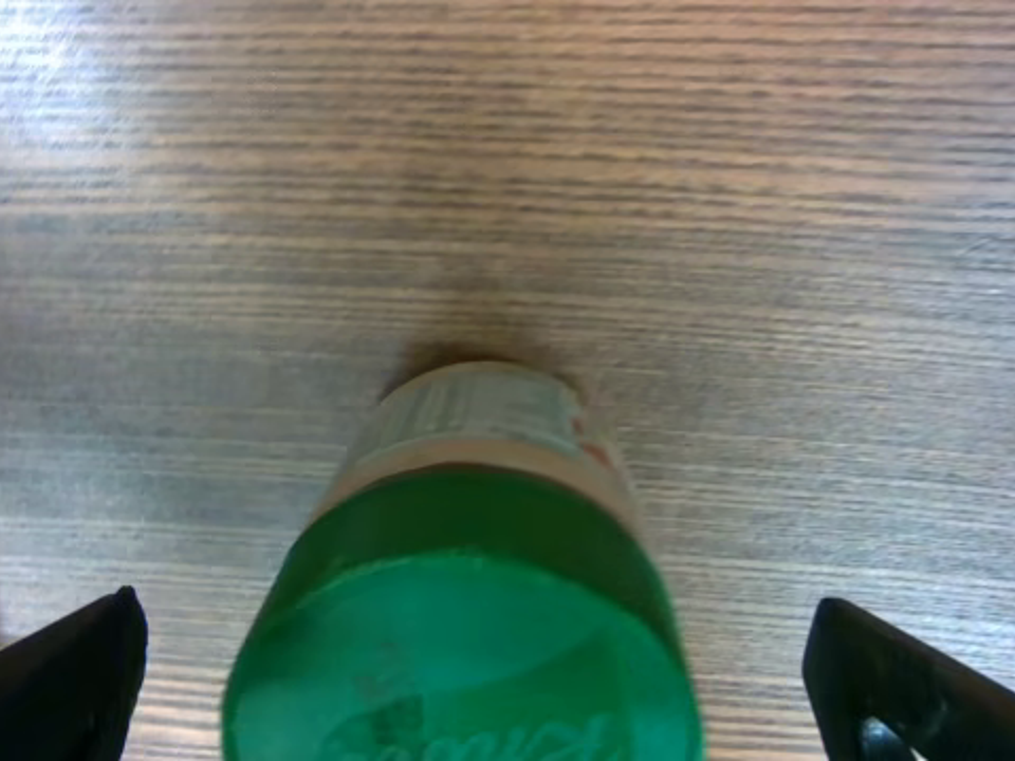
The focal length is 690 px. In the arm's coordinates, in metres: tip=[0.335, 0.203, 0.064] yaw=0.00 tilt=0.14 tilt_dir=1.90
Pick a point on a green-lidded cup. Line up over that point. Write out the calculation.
Green-lidded cup: pixel (466, 641)
Spot straight below the gripper: (473, 631)
Gap right in the image ≈ 0.000 m
Gap up in the image ≈ 0.008 m
Image right, in the arm's axes = (cos(yaw), sin(yaw)) = (cos(0.00), sin(0.00)) = (1.000, 0.000)
Image up, in the arm's axes = (-sin(yaw), cos(yaw)) = (0.000, 1.000)
Move = gap right * image right + gap up * image up = 0.000 * (1.000, 0.000) + 0.008 * (0.000, 1.000) = (0.000, 0.008) m
Target = tip + move = (0.335, 0.203) + (0.000, 0.008) = (0.335, 0.211) m
Distance to move = sqrt(0.000^2 + 0.008^2) = 0.008 m
Already lined up (within 0.02 m)? 0.008 < 0.02, so yes
